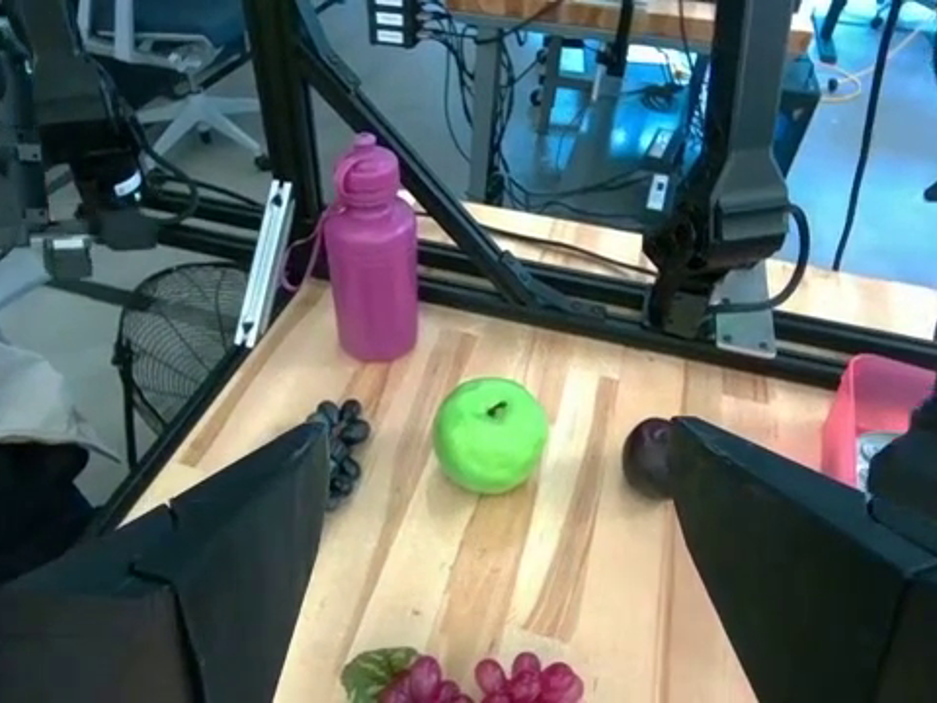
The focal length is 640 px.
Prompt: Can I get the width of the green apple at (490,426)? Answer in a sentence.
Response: The real-world width of the green apple at (490,426) is close to 8 centimeters.

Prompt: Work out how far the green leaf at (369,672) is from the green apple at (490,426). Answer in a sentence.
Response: Taking depth into account, the green leaf at (369,672) and the green apple at (490,426) are 17 centimeters apart.

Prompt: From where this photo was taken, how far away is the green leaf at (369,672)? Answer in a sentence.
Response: Along the camera's viewing axis, the green leaf at (369,672) is 34 centimeters out.

